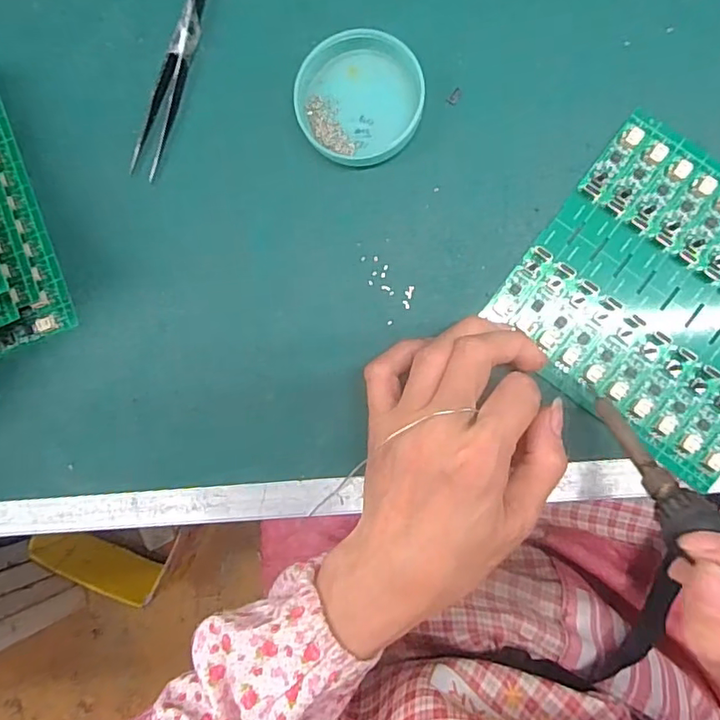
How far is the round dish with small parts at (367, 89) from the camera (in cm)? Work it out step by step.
Endpoints: (359, 28), (359, 168)
True span ≈ 7.2 cm
Span in pixels = 168 - 28 = 140 px
Focal length ≈ 550 px
Distance from the camera = focal length · true span / span in pixels = 550 · 7.2 / 140 = 28.3 cm
